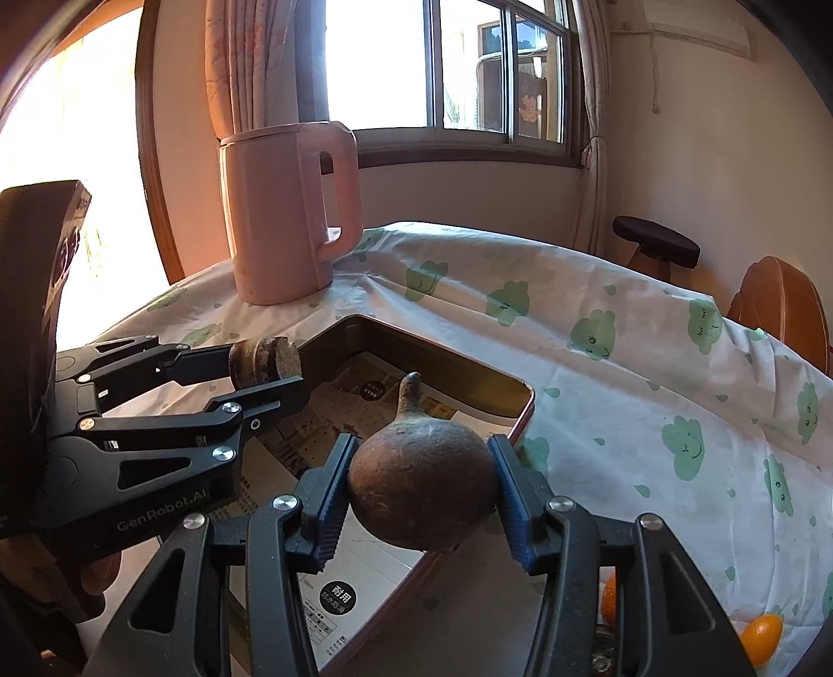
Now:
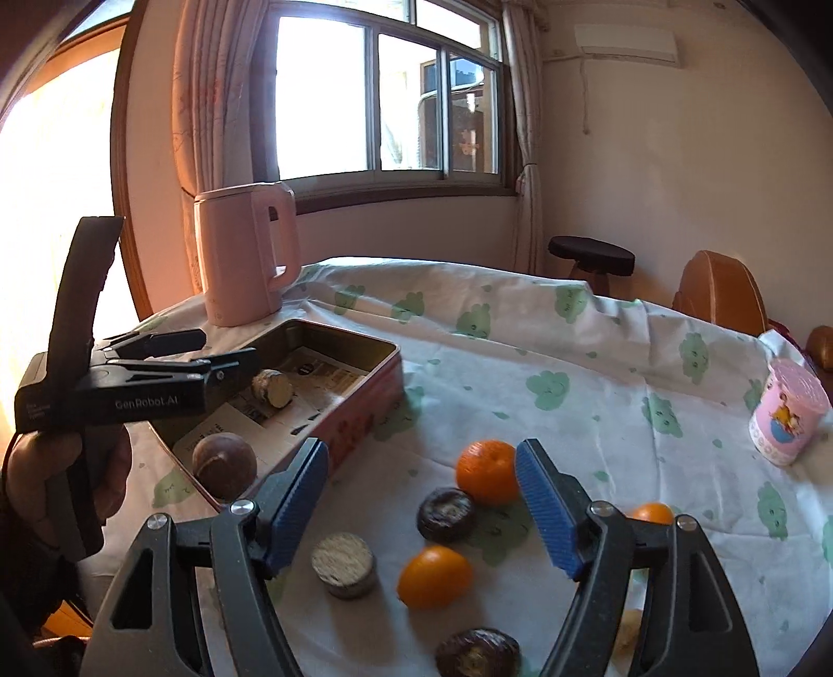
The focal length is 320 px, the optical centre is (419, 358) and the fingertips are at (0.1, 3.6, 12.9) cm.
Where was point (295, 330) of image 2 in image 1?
[358, 328]
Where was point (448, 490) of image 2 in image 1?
[599, 630]
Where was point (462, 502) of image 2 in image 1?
[612, 650]
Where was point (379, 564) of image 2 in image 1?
out of view
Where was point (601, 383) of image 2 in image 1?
[729, 437]
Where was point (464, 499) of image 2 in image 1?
[617, 644]
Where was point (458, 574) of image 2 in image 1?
out of view
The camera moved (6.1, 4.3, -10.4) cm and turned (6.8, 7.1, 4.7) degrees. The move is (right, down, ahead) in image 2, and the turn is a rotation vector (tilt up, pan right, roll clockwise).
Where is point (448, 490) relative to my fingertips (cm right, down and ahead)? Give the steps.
Match in image 1: (599, 630)
Lens distortion: too large to triangulate
Depth ≈ 18.5 cm
Right of the camera ≈ 1.8 cm
Down from the camera ≈ 8.1 cm
From the fingertips = (right, down, depth) − fingertips = (1.8, 8.1, 18.5) − (0.1, 3.6, 12.9) = (1.7, 4.5, 5.6) cm
Between the fingers? no
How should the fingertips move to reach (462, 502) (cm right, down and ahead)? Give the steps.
Match in image 1: (612, 650)
Lens distortion: too large to triangulate
Depth ≈ 17.4 cm
Right of the camera ≈ 2.5 cm
Down from the camera ≈ 8.4 cm
From the fingertips = (right, down, depth) − fingertips = (2.5, 8.4, 17.4) − (0.1, 3.6, 12.9) = (2.4, 4.8, 4.5) cm
Between the fingers? no
